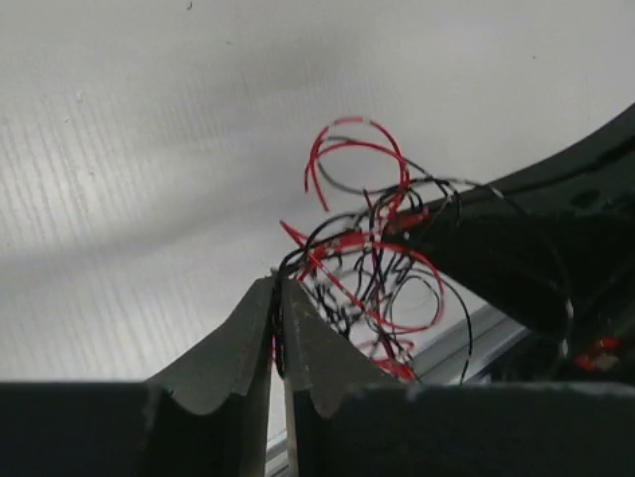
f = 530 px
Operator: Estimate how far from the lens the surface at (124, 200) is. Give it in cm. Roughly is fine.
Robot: 25 centimetres.
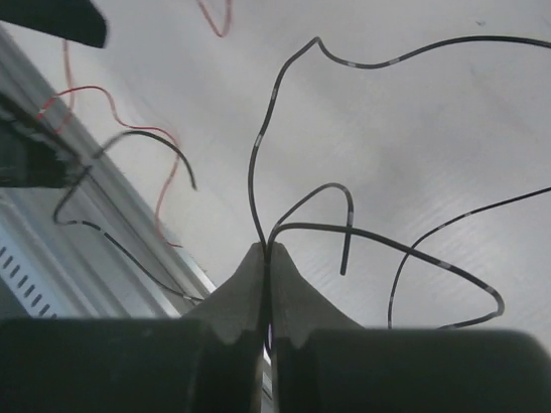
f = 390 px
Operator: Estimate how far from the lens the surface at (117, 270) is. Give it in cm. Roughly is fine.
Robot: 32 centimetres.
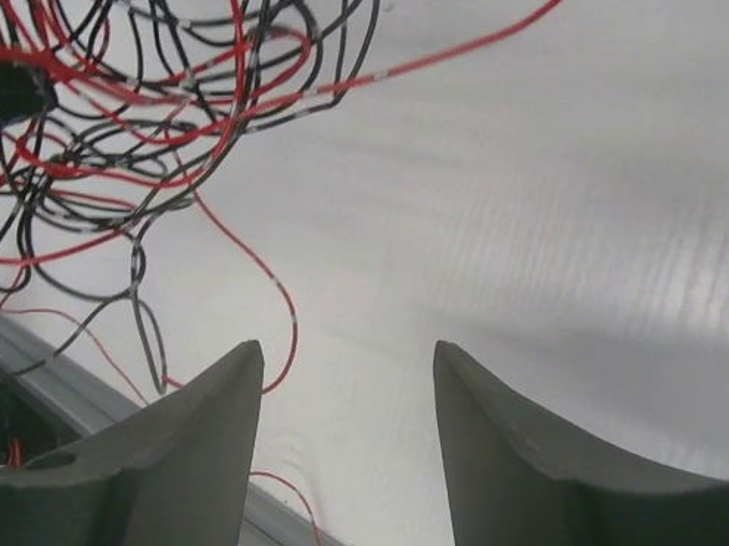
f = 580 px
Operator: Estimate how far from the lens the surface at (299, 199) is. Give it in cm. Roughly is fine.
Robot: 30 centimetres.
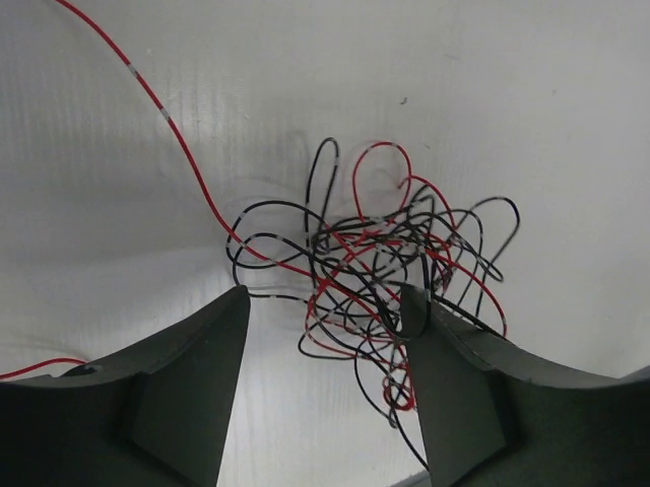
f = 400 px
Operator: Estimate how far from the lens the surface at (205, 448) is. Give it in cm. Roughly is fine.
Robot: 10 centimetres.
